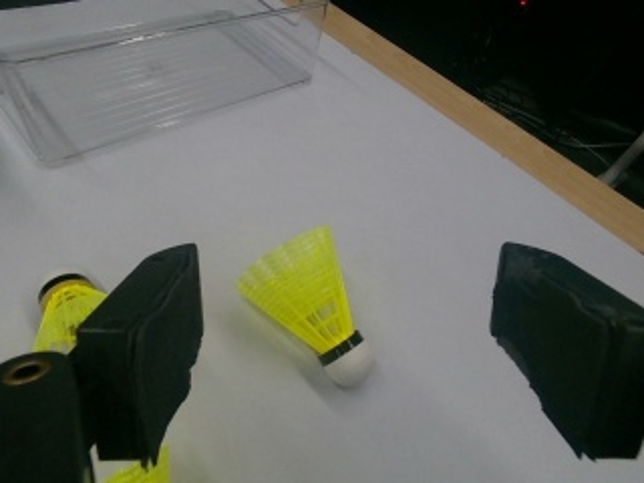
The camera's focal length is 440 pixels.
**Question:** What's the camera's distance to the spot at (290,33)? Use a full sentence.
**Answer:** The spot at (290,33) has a depth from the camera of 358mm.

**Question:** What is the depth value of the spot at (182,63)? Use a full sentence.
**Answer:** The camera is separated from the spot at (182,63) by 308mm.

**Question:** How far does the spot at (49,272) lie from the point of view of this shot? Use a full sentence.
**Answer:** From the lens, the spot at (49,272) is about 245mm away.

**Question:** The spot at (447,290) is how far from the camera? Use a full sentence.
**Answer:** The spot at (447,290) lies at roughly 295mm from the camera.

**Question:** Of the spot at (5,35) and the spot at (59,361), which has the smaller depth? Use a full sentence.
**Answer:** Checking the spot at (5,35) against the spot at (59,361), the one with less depth is the spot at (59,361).

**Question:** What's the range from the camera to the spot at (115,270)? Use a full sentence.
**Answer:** The range from the camera to the spot at (115,270) is 254mm.

